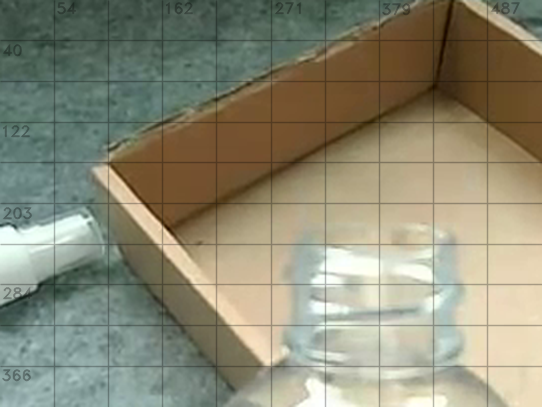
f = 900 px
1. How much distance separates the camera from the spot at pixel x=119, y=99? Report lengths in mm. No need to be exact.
372 mm
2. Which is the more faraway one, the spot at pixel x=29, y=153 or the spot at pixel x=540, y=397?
the spot at pixel x=29, y=153
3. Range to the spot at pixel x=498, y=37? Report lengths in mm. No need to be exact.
329 mm
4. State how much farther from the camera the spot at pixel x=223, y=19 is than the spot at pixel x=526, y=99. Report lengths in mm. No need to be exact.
76 mm
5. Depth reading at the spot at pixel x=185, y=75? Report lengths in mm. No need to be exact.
381 mm
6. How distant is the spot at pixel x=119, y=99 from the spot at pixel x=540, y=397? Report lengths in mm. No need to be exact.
203 mm
